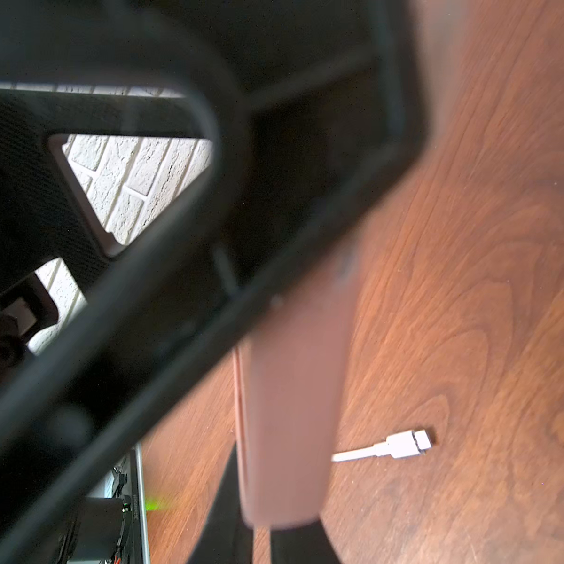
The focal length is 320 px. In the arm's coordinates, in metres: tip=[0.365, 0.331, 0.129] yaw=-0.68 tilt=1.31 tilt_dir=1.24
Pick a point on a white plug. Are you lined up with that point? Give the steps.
White plug: at (407, 443)
Where the gripper would land, going straight down: (455, 490)
Offset right in the picture ≈ -0.016 m
Offset up in the picture ≈ 0.022 m
Picture right, in the arm's axes = (cos(yaw), sin(yaw)) = (cos(-0.68), sin(-0.68)) = (0.778, -0.629)
Picture up, in the arm's axes = (-sin(yaw), cos(yaw)) = (0.629, 0.778)
Move = offset right × picture right + offset up × picture up = -0.016 × (0.778, -0.629) + 0.022 × (0.629, 0.778) = (0.001, 0.027) m
New position = tip + move = (0.365, 0.331) + (0.001, 0.027) = (0.366, 0.358) m
Distance to move = √(0.001² + 0.027²) = 0.027 m
Lined up (within 0.02 m)? 0.027 ≥ 0.02, so no
